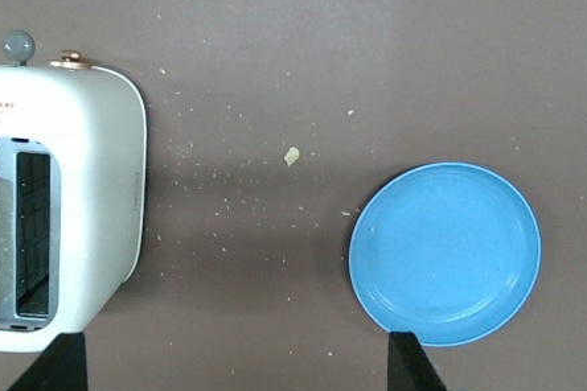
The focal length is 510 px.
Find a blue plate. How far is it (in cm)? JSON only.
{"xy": [446, 252], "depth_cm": 54.2}
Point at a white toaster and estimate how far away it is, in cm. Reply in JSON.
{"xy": [44, 145], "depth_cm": 37.1}
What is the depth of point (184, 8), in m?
0.513
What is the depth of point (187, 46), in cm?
51.8
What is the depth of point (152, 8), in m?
0.513
